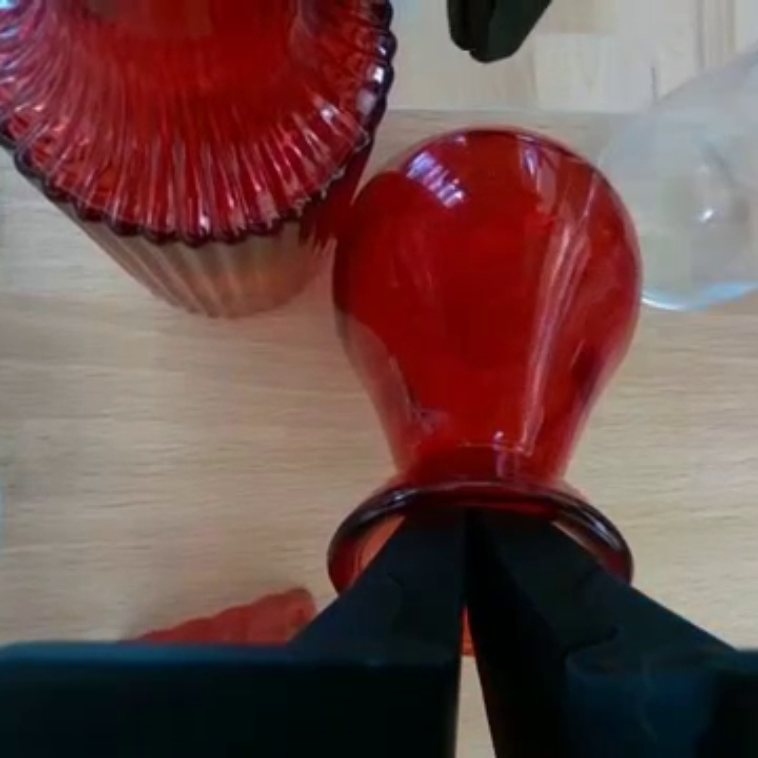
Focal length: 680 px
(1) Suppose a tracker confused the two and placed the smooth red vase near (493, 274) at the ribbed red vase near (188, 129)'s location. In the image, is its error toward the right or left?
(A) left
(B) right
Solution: (A) left
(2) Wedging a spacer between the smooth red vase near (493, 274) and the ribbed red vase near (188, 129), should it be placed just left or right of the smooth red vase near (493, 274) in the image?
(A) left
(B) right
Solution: (A) left
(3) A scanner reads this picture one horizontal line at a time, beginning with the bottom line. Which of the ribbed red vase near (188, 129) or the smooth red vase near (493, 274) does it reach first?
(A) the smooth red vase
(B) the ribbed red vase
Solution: (A) the smooth red vase
